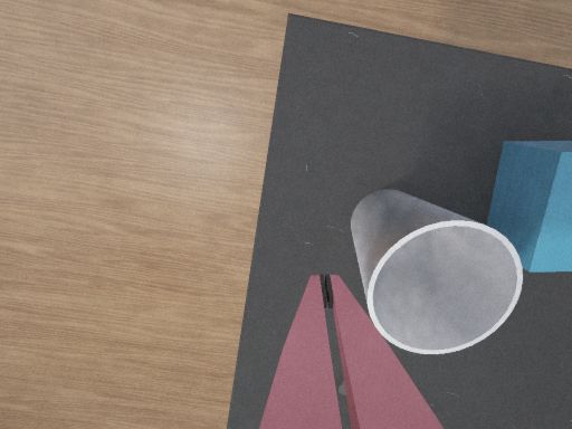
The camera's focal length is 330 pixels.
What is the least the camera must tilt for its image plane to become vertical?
71 deg

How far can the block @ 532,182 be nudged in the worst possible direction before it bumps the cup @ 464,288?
5.4 cm

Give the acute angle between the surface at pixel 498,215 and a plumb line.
0 deg

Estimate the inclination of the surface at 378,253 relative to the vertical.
6 deg

